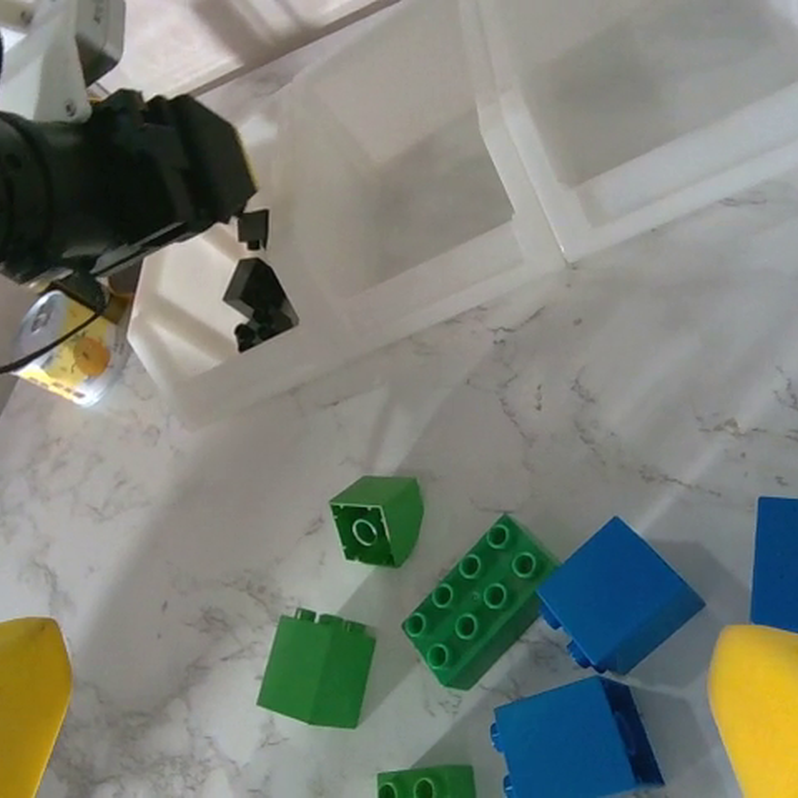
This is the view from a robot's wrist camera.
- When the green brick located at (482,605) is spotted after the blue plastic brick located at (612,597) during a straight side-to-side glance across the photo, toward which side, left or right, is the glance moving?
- left
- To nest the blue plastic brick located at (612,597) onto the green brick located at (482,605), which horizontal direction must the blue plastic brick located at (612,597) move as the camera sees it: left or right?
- left
